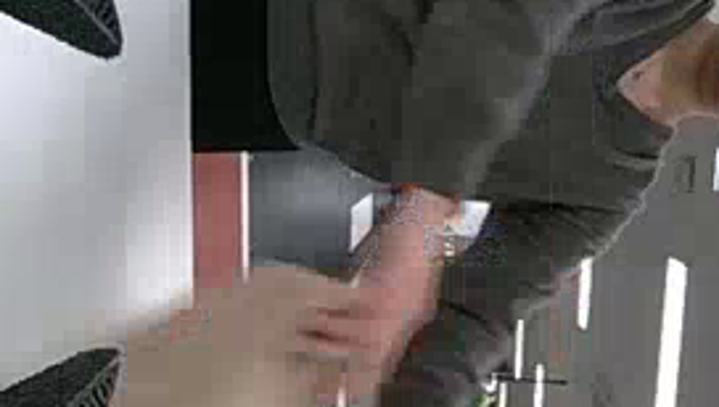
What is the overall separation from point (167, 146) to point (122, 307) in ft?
0.57

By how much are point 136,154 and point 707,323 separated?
3.88m

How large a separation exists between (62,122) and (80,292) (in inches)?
5.43

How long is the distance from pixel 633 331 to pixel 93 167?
204.16 inches

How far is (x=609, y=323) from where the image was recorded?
18.095ft

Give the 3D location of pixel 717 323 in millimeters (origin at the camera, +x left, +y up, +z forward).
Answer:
(-2123, -714, 3408)

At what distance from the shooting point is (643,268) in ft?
15.34

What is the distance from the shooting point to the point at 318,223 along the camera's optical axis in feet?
16.83

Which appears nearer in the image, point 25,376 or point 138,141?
point 25,376

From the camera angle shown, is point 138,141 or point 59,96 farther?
point 138,141

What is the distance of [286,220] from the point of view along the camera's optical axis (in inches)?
163.11

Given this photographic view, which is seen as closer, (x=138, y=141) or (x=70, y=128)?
(x=70, y=128)

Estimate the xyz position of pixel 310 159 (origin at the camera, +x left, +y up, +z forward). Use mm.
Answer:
(407, 362, 4751)

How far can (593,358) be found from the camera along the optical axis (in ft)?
19.71

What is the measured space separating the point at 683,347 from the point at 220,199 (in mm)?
3184

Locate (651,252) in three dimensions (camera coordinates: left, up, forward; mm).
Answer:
(-2290, -384, 4513)

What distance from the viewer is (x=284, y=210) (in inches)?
158.71

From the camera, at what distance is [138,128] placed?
0.54 m

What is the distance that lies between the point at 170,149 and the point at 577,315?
6.79 metres

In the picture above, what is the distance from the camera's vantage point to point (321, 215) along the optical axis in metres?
5.29

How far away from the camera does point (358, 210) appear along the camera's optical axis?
7.42m
